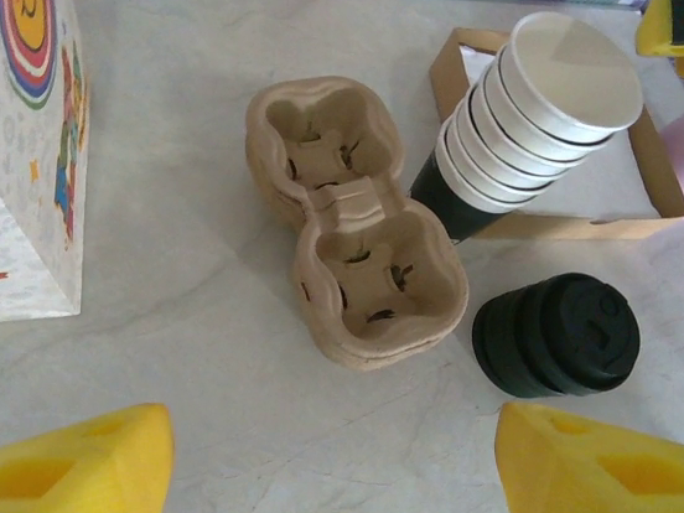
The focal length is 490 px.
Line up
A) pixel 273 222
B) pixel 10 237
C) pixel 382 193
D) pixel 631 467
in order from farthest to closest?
pixel 273 222 → pixel 382 193 → pixel 10 237 → pixel 631 467

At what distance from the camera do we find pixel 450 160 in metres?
0.341

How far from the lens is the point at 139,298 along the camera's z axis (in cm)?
35.3

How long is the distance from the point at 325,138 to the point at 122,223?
17.5 cm

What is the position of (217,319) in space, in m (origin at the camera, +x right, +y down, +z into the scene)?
(-0.093, 0.047, 0.364)

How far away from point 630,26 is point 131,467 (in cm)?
84.4

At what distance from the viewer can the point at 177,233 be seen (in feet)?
1.249

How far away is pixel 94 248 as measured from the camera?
35.8 cm

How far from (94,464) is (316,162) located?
34.3 centimetres

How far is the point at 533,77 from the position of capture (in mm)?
290

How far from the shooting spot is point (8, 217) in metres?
0.203

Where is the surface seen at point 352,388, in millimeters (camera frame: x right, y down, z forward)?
(8, 100, 373)

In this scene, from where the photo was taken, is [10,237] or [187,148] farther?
[187,148]

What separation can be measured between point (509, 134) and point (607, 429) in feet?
0.789

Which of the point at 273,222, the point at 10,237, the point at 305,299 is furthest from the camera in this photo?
the point at 273,222

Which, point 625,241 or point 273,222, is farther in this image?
point 625,241

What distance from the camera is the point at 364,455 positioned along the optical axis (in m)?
0.357

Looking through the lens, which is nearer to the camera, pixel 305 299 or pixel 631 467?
pixel 631 467

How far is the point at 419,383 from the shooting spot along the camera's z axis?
39.0cm

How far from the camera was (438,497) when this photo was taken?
360 millimetres

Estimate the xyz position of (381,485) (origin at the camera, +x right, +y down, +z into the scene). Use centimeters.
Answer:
(2.8, 16.4, 35.2)

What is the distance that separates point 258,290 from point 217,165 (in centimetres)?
11.7

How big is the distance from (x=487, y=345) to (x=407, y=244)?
116 millimetres
